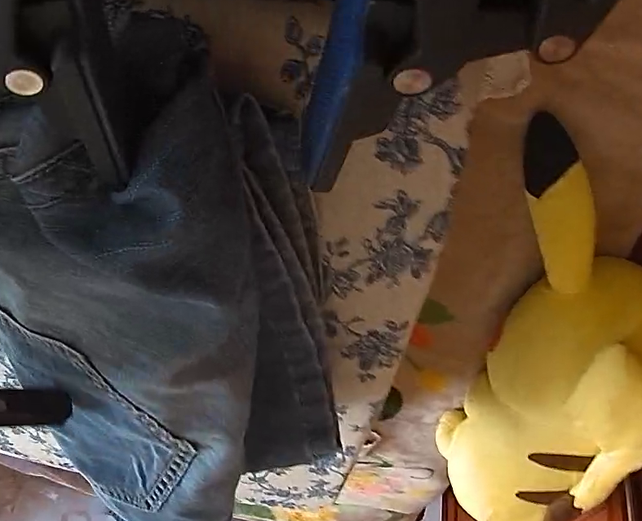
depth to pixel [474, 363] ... 0.63m
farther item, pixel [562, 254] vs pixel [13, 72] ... pixel [562, 254]
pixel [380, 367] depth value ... 0.28m
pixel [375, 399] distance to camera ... 0.31m
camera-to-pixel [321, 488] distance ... 0.43m
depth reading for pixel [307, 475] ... 0.41m
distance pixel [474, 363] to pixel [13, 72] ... 0.64m
